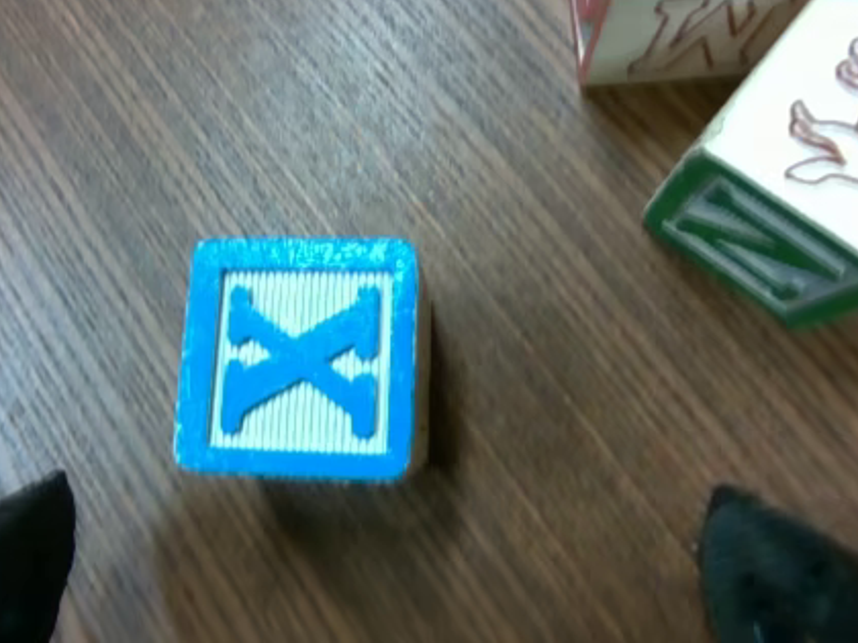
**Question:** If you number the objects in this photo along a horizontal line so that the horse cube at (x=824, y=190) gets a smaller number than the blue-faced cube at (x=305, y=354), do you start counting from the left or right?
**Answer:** right

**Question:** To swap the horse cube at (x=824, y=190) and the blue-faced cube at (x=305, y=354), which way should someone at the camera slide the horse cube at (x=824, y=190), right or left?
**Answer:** left

